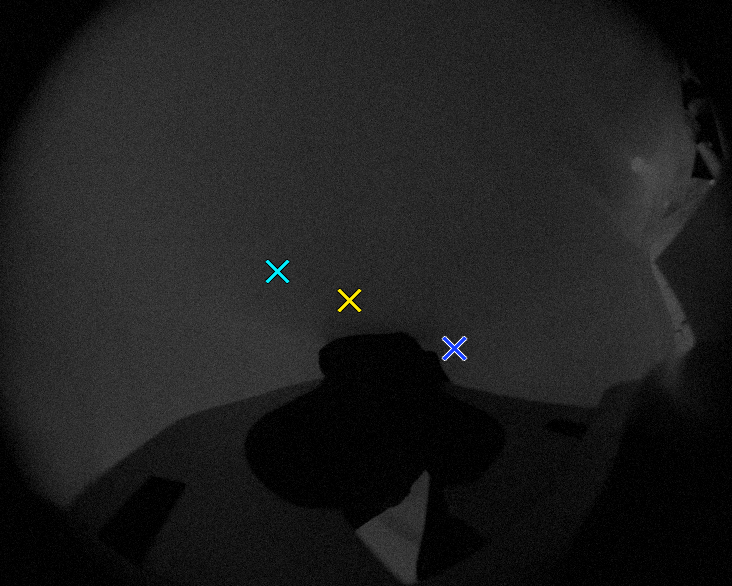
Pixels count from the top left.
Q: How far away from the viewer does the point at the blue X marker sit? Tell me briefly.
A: Looks like 11.0 centimeters.
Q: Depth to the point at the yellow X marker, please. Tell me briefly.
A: 9.6 centimeters, roughly.
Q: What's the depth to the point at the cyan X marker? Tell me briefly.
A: Estimated at 8.8 centimeters.
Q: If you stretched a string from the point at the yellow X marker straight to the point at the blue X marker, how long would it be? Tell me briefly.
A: Straight line: 8.0 centimeters.
